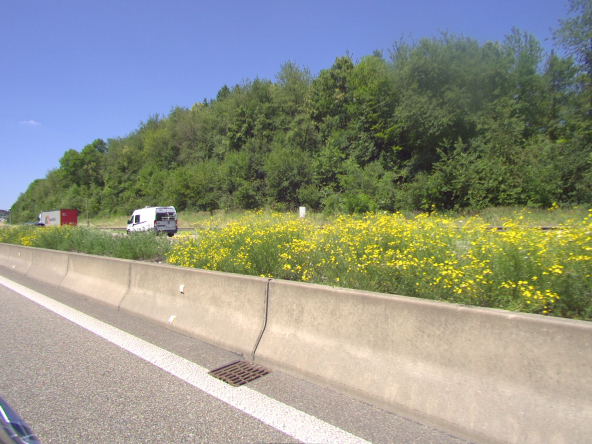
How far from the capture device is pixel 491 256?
309 cm

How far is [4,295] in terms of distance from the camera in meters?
8.00

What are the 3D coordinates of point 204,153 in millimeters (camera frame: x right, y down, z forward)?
(-16039, -11573, 63980)

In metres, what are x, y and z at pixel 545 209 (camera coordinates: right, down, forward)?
(15.74, -0.75, 23.51)

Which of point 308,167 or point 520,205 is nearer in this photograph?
point 520,205

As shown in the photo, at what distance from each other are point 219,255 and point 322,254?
1467 millimetres

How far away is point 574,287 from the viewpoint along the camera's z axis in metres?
2.89

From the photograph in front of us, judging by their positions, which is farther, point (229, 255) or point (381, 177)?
point (381, 177)

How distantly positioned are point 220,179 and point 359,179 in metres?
22.3

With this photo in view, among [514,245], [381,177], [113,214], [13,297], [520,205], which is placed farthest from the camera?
[113,214]

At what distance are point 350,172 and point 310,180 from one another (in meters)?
4.99

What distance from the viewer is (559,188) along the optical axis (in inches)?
1133

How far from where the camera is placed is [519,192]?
87.9 ft

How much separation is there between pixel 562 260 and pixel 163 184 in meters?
65.9

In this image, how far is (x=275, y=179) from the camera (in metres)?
41.4

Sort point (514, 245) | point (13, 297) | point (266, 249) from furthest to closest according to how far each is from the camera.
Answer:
point (13, 297) → point (266, 249) → point (514, 245)

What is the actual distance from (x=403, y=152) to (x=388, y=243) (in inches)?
1427

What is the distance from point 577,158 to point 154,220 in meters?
32.7

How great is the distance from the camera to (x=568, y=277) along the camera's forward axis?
2847mm

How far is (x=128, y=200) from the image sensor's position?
70.4m

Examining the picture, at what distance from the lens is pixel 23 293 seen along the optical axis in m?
8.27

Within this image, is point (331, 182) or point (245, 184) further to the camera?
point (245, 184)

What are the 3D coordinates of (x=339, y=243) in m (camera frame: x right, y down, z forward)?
(0.55, 0.26, 4.64)
